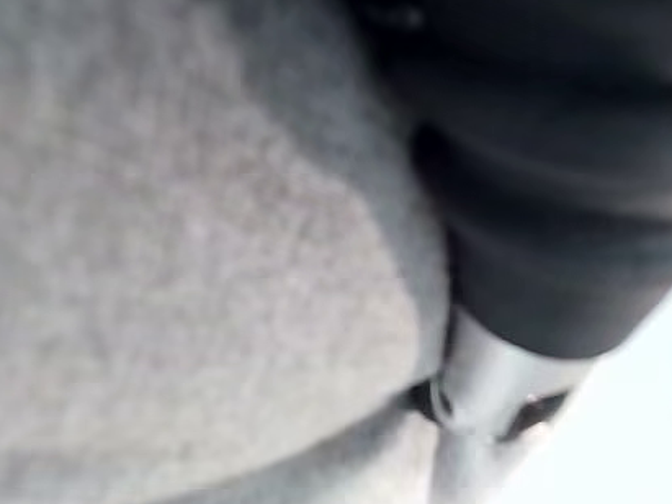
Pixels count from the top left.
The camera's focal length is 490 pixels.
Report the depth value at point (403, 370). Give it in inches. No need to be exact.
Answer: Around 3 in
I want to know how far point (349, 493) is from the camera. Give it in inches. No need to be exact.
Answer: Around 3 in
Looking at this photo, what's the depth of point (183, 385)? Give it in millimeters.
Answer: Around 66 mm
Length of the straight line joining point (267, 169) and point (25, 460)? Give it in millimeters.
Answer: Around 47 mm
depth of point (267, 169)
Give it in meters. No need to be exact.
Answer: Around 0.07 m
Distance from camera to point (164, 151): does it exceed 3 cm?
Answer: Yes
